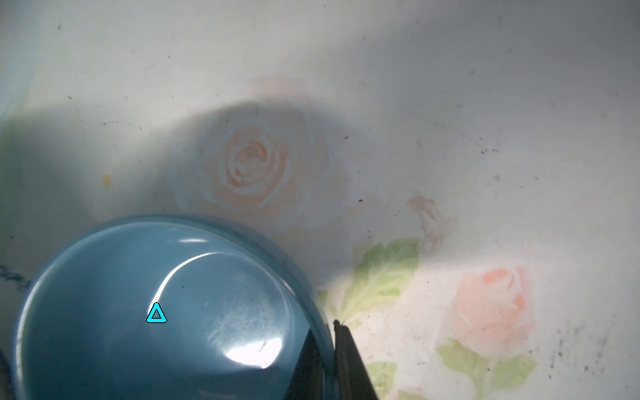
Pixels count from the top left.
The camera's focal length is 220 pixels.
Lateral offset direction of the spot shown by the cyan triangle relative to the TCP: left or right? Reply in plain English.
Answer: The spot shown by the cyan triangle is positioned to the gripper's left.
